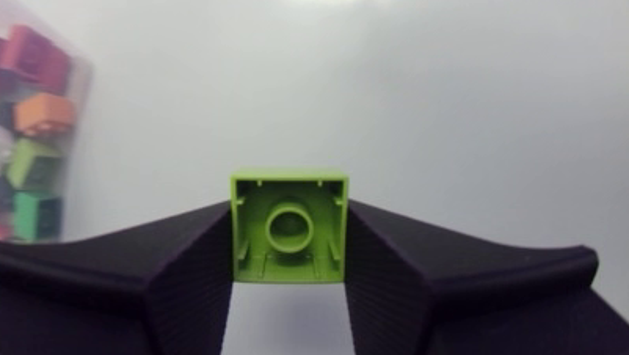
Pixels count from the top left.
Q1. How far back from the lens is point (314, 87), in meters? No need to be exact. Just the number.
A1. 0.21

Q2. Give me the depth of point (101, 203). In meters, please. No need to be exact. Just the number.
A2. 0.21

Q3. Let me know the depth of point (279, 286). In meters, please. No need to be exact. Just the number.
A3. 0.21

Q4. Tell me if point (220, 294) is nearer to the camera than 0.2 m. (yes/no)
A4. Yes

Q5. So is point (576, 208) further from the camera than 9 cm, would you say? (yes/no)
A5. Yes

